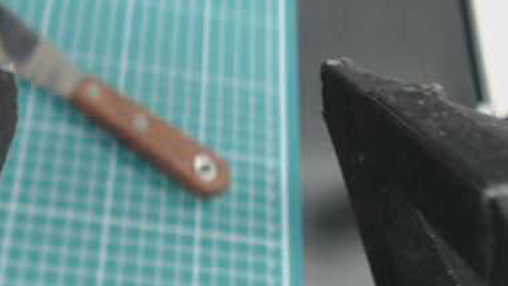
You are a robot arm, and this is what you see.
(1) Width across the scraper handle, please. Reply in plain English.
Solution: That'd be about 2.3 centimetres.
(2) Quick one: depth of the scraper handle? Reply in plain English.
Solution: 46.5 centimetres, roughly.
